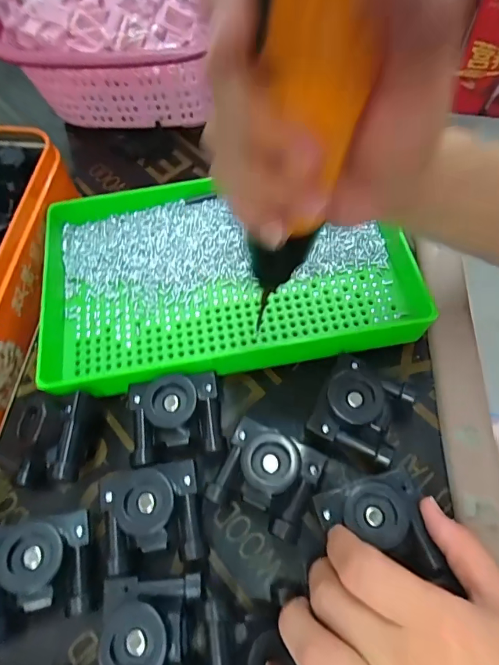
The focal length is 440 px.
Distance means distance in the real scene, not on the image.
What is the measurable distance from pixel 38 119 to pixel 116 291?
0.233 m

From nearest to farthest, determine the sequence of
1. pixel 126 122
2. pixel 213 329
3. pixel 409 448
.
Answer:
pixel 409 448 → pixel 213 329 → pixel 126 122

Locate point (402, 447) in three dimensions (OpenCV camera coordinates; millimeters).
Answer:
(94, 71, 271)

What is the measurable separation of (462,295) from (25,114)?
0.422 m

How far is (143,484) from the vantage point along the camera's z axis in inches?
9.38

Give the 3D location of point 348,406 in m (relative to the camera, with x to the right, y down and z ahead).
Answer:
(0.056, 0.042, 0.251)

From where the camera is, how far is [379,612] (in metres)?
0.176

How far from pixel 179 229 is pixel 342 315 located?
13.5 cm

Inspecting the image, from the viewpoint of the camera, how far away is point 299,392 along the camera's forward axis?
11.48 inches

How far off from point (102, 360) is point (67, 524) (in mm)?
102

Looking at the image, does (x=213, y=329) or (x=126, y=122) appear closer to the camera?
(x=213, y=329)

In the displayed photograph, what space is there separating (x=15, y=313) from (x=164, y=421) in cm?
13.3

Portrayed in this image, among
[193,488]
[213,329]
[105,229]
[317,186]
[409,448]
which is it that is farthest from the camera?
[105,229]

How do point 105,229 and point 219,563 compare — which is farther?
point 105,229

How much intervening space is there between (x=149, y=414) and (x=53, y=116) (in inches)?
13.14

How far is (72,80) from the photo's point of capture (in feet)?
1.166

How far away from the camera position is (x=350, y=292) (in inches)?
12.14

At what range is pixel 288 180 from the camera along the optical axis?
0.139 metres

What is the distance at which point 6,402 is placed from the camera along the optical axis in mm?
288

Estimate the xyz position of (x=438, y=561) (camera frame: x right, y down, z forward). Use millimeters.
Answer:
(92, 112, 215)

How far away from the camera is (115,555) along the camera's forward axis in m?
0.228

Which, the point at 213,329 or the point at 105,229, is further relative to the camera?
the point at 105,229

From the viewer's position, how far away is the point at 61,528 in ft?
0.774
